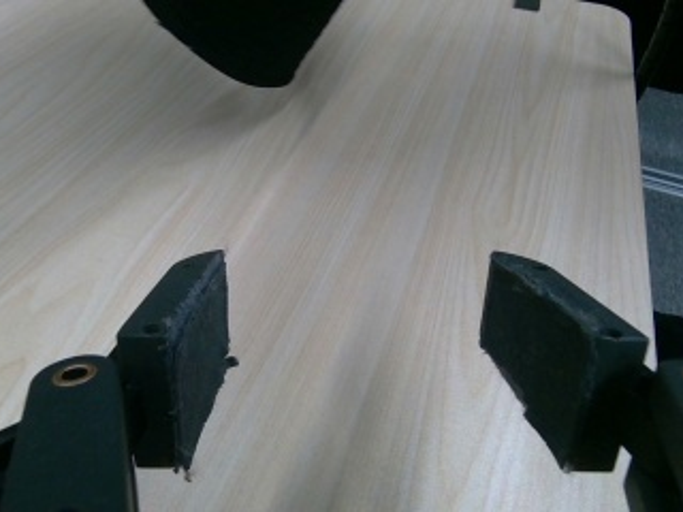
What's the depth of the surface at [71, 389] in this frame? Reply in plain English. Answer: Maybe 62 mm.
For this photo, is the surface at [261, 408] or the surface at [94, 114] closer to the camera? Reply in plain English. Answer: The surface at [261, 408].
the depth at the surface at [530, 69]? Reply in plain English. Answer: 340 mm from the camera.
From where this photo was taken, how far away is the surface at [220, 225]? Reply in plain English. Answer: 224 mm or so.
